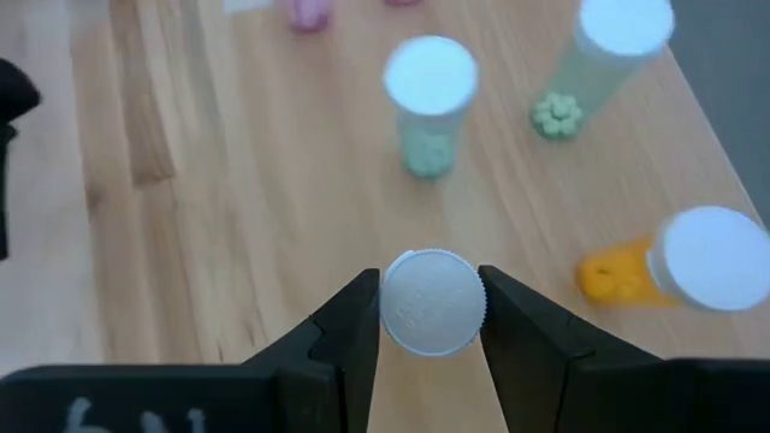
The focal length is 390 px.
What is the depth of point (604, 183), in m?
0.165
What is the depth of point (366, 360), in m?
0.086
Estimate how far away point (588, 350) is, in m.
0.061
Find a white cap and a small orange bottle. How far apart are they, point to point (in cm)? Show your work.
White cap: pixel (431, 290), depth ≈ 9.5 cm
Small orange bottle: pixel (699, 265), depth ≈ 9.7 cm
Difference in the image plane ≈ 6.8 cm
Depth difference = 9.7 - 9.5 = 0.2 cm
Straight-line distance = √(difference in the image plane² + depth difference²) = √(6.8² + 0.2²) = 6.8 cm
